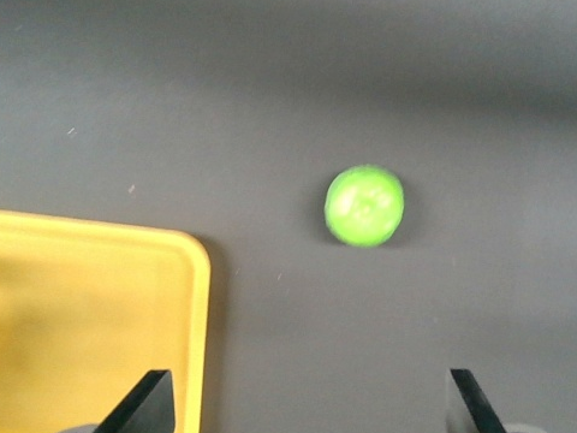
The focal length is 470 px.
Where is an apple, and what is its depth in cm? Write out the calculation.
Pixel: (364, 206)
Edge pixels: (364, 165), (364, 247)
Size in the image = 247 - 165 = 82 px
Actual size ≈ 7.1 cm
Distance = focal length · actual size / size in the image = 470 · 7.1 / 82 = 40.7 cm
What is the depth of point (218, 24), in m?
0.44
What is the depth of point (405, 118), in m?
0.45
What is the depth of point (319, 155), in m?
0.45
